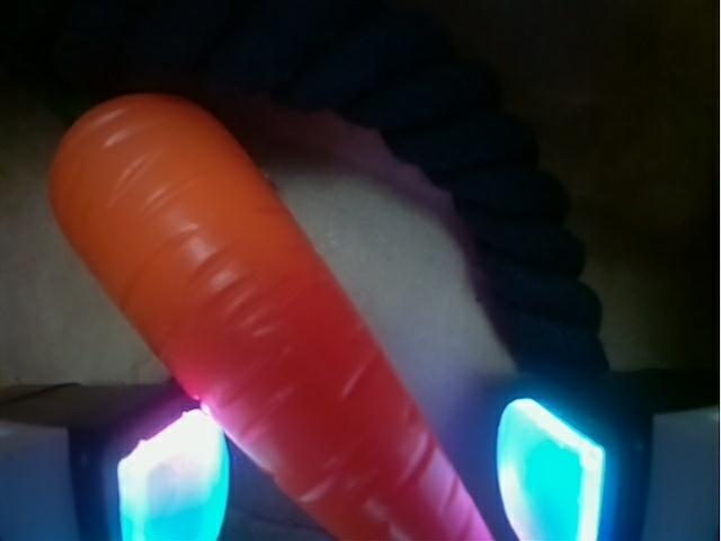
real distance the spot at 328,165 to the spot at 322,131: 9 mm.
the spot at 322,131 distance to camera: 94 mm.
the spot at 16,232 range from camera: 90 mm.
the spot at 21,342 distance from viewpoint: 90 mm.
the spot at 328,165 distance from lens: 95 mm.
